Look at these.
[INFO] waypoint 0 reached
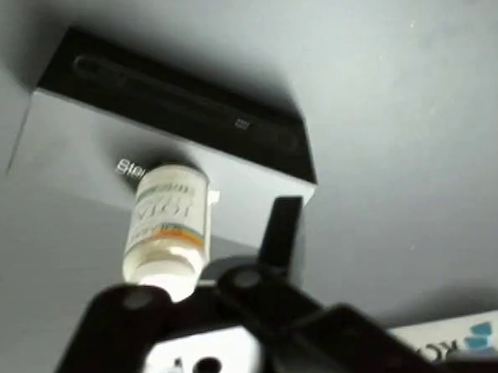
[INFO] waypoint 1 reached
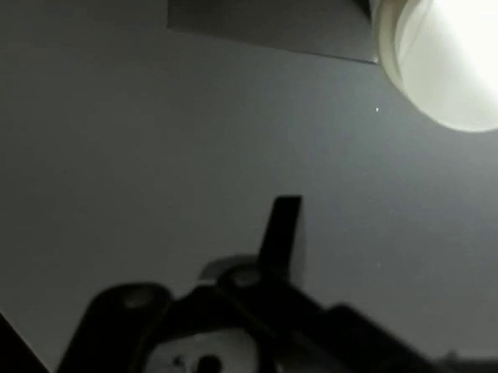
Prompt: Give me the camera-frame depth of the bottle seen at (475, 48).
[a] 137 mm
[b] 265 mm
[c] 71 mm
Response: a

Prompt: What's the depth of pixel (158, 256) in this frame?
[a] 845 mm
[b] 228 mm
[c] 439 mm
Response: c

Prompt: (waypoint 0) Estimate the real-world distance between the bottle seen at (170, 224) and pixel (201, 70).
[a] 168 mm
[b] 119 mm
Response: a

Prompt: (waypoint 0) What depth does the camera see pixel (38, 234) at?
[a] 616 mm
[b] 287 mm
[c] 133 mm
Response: a

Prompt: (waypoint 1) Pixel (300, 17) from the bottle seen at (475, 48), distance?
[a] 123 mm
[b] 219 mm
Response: a

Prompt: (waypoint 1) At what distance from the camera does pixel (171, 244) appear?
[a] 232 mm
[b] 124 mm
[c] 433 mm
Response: c

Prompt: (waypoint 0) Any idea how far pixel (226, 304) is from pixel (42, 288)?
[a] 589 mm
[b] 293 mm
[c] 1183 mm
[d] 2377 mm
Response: a

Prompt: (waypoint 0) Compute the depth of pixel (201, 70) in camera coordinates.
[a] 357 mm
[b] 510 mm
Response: b

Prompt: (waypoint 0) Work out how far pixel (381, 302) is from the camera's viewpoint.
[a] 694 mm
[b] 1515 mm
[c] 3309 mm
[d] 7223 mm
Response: a

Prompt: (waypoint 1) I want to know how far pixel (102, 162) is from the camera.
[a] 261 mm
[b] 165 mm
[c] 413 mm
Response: c

